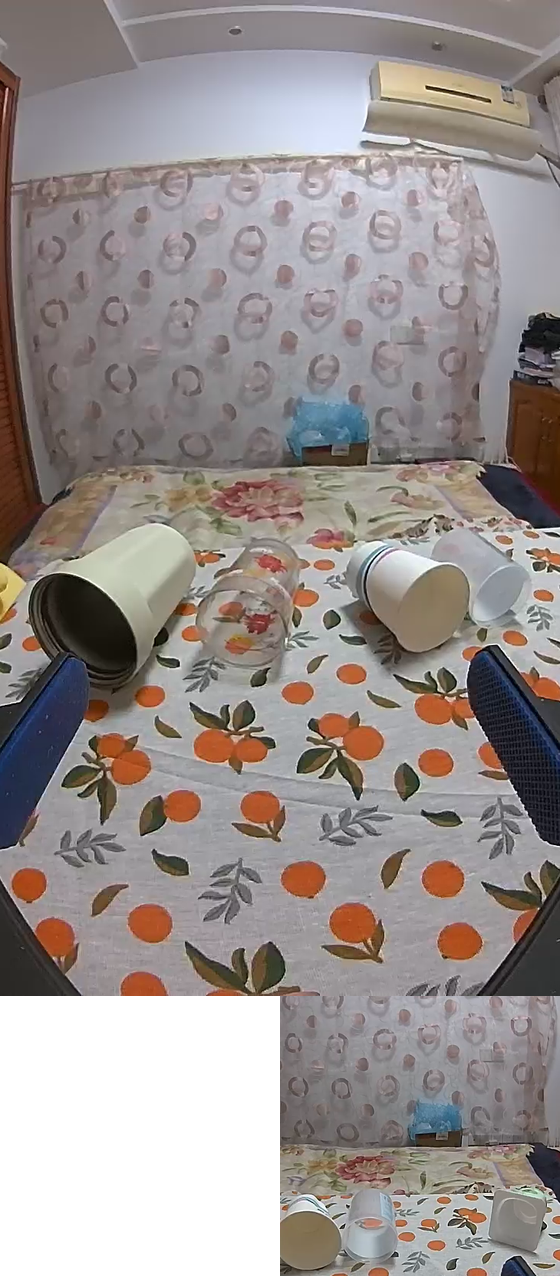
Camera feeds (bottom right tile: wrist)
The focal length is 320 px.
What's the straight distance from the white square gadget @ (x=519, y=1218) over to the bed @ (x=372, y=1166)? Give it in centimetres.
About 109.0 cm.
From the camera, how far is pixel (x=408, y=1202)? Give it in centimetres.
About 47.0 cm.
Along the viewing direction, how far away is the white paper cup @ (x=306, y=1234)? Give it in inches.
About 12.1 in.
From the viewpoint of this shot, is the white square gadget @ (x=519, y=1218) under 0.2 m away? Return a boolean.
False
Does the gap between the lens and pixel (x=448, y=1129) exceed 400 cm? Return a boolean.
False
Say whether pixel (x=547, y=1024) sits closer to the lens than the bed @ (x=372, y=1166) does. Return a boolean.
False
